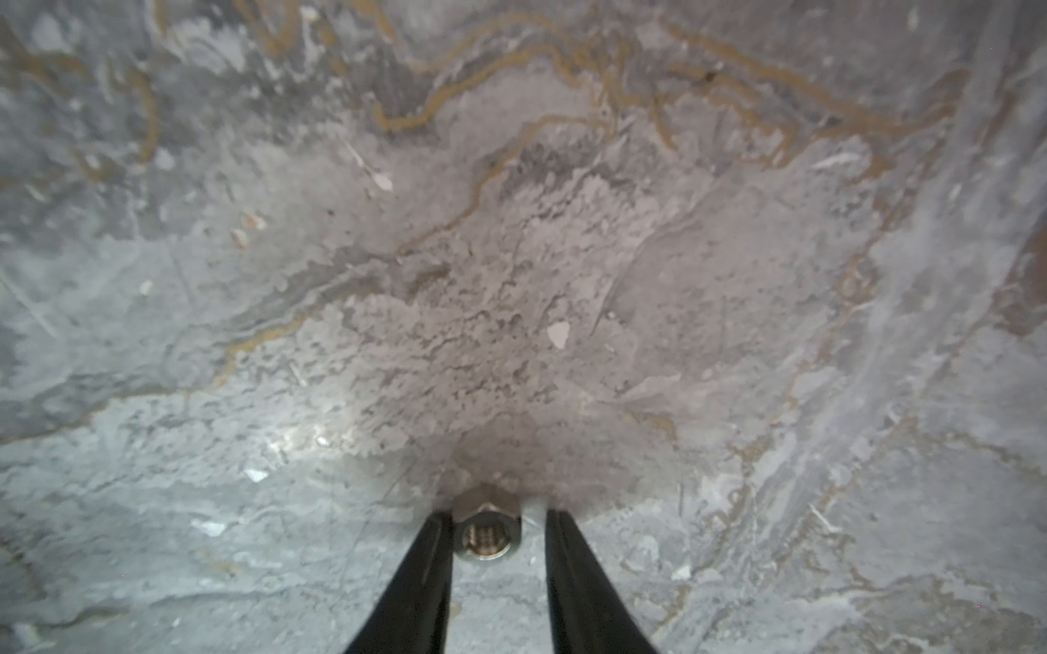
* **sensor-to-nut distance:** 9.0 cm
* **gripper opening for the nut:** 1.7 cm
